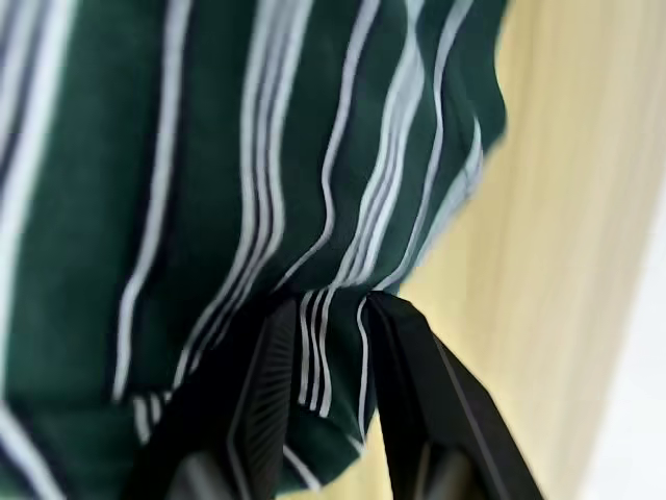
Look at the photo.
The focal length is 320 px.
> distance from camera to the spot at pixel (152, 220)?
Around 7.2 cm.
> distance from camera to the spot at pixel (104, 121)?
Around 6.4 cm.
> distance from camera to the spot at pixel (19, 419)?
Around 6.7 cm.
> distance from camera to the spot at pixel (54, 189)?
Around 6.2 cm.
